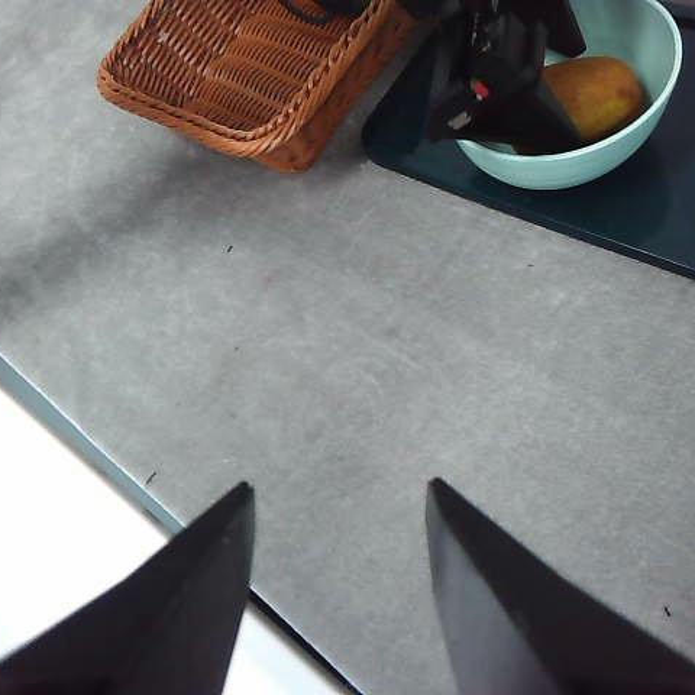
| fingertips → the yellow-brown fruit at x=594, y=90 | 295 mm. |
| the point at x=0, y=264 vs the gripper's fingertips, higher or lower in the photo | Higher. |
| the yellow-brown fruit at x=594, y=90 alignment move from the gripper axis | Right: 130 mm; up: 72 mm. |
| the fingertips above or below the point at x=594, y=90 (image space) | Below. |
